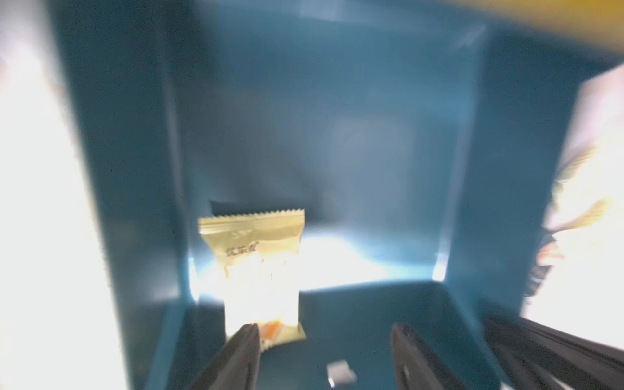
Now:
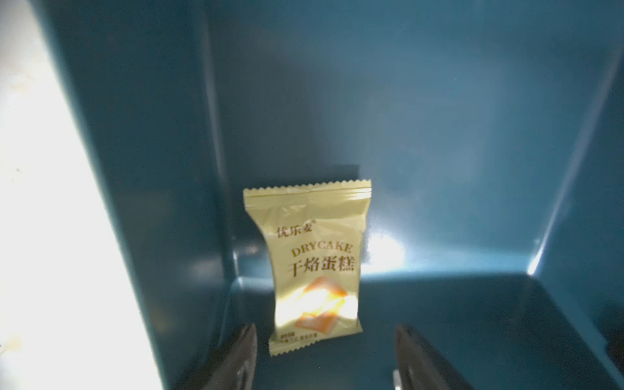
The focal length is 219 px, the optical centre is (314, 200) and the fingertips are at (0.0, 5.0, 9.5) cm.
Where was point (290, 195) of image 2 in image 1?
[238, 222]
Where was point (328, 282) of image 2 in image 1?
[272, 294]
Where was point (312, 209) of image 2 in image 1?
[257, 233]
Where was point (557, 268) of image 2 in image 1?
[455, 275]
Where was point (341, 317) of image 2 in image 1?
[284, 324]
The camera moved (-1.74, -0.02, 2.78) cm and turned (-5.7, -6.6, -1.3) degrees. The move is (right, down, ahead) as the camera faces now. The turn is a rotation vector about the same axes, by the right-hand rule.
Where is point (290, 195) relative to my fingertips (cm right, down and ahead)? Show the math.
In image 1: (238, 222)
Lens distortion: small
Without the rotation = (238, 222) rotated by (5.7, 6.6, 1.3) degrees = (265, 198)
Disparity in x = 265 - 290 = -25 px
Pixels from centre = 265 - 314 = -49 px
Depth = (focal length * move right - pixels from centre * move ahead) / disparity = (219 * (-1.74) - (-49) * 2.78) / (-25) = (-381.06 - (-136.22)) / (-25) = -244.84 / (-25) = 9.8 cm
Right of the camera = (x - centre x) * depth / focal length = (290 - 314) * 9.8 / 219 = -1.1 cm
Down from the camera = (y - centre y) * depth / focal length = (195 - 200) * 9.8 / 219 = -0.2 cm
From the fingertips = (right, down, depth) - fingertips = (-1.1, -0.2, 9.8) - (0.0, 5.0, 9.5) = (-1.1, -5.2, 0.3) cm
If I closed now, would that point be between the fingertips? no
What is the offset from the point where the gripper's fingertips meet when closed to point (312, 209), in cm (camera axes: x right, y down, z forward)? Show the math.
In image 1: (257, 233)
Lens distortion: small
Without the rotation = (257, 233) rotated by (5.7, 6.6, 1.3) degrees = (283, 209)
Disparity in x = 283 - 312 = -29 px
Pixels from centre = 283 - 314 = -31 px
Depth = (focal length * move right - pixels from centre * move ahead) / disparity = (219 * (-1.74) - (-31) * 2.78) / (-29) = (-381.06 - (-86.18)) / (-29) = -294.88 / (-29) = 10.2 cm
Right of the camera = (x - centre x) * depth / focal length = (312 - 314) * 10.2 / 219 = -0.1 cm
Down from the camera = (y - centre y) * depth / focal length = (209 - 200) * 10.2 / 219 = 0.4 cm
From the fingertips = (right, down, depth) - fingertips = (-0.1, 0.4, 10.2) - (0.0, 5.0, 9.5) = (-0.1, -4.6, 0.7) cm
If I closed now, would that point be between the fingertips? no
